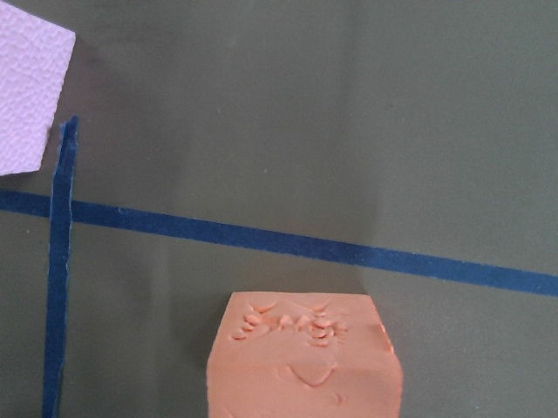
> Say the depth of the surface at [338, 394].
12.5 cm
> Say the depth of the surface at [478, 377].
18.7 cm
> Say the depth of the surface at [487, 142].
16.8 cm
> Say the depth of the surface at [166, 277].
18.2 cm
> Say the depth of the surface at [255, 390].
12.6 cm
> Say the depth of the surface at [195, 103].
16.9 cm
